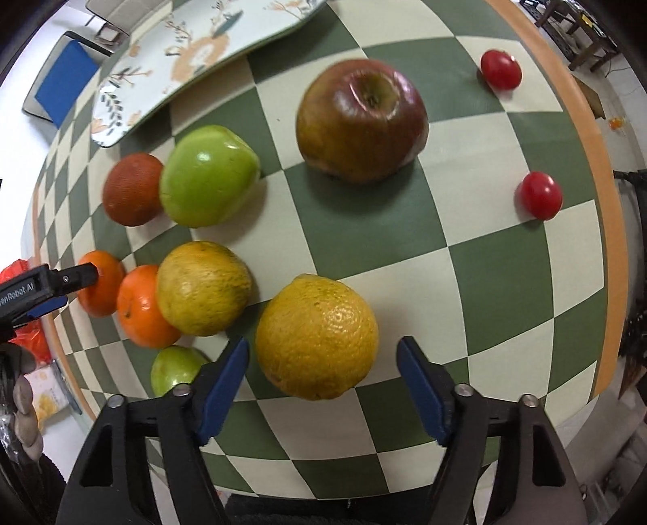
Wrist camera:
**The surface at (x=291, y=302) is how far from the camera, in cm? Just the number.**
10.8

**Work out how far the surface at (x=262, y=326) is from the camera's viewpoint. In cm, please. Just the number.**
11.2

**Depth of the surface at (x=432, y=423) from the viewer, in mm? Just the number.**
66

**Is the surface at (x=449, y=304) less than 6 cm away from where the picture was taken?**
No.

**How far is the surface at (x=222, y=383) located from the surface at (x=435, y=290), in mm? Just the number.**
125

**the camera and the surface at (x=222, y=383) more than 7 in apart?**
No.

